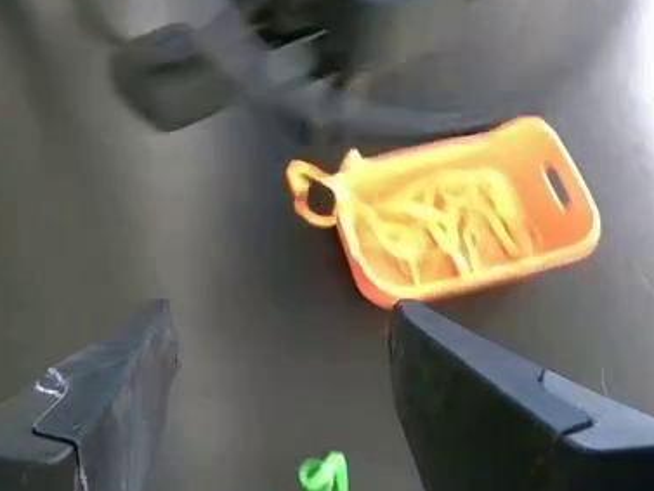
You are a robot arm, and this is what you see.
The surface at (535,261) lies at roughly 36.9cm from the camera.
Checking the surface at (623,139) against the surface at (28,321), the farther from the camera turns out to be the surface at (623,139).
Looking through the camera, the surface at (568,321) is about 41.9cm away.
From where the picture was taken, the surface at (408,238) is about 40.9cm away.
The surface at (429,299) appears at a camera distance of 40.6cm.
The real-world distance between the surface at (429,299) and the surface at (568,321) is approximately 9.7cm.
The picture puts the surface at (481,328) at a depth of 40.8cm.
